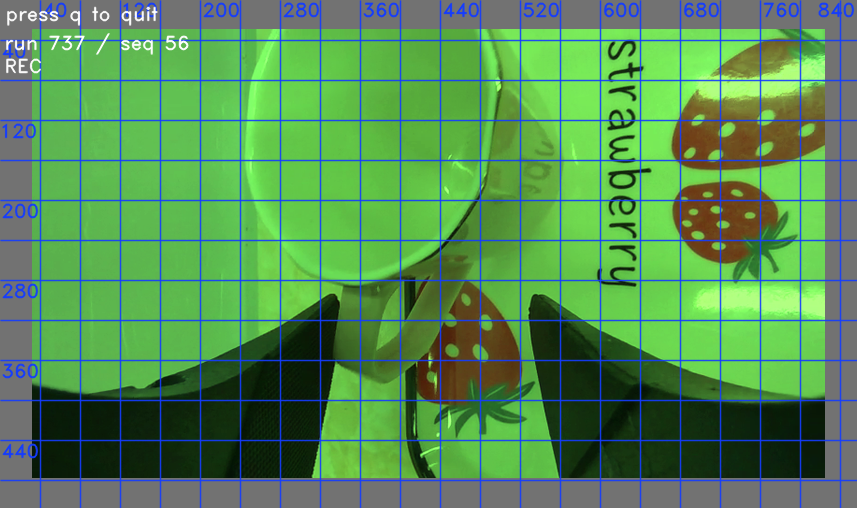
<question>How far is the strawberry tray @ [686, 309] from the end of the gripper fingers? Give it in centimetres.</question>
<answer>10.6</answer>
